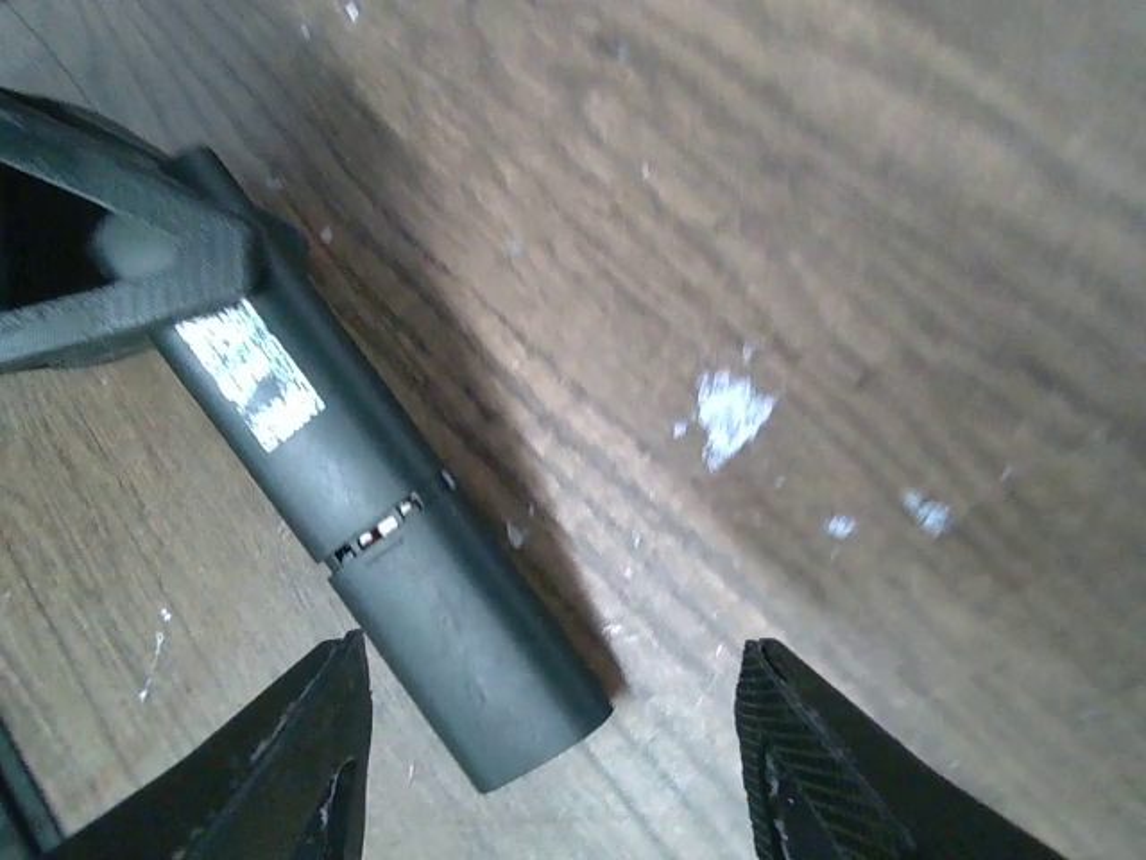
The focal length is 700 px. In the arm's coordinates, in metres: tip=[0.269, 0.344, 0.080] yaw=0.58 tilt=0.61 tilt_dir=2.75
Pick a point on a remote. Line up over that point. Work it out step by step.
Remote: pixel (384, 520)
Where the gripper would land: (687, 601)
Gap right in the picture ≈ -0.062 m
Gap up in the picture ≈ 0.018 m
Picture right, in the arm's axes = (cos(yaw), sin(yaw)) = (cos(0.58), sin(0.58)) = (0.836, 0.548)
Picture up, in the arm's axes = (-sin(yaw), cos(yaw)) = (-0.548, 0.836)
Move = gap right × picture right + gap up × picture up = -0.062 × (0.836, 0.548) + 0.018 × (-0.548, 0.836) = (-0.062, -0.019) m
New position = tip + move = (0.269, 0.344) + (-0.062, -0.019) = (0.207, 0.325) m
Distance to move = √((-0.062)² + (-0.019)²) = 0.065 m
Lined up already (within 0.02 m)? 0.065 ≥ 0.02, so no
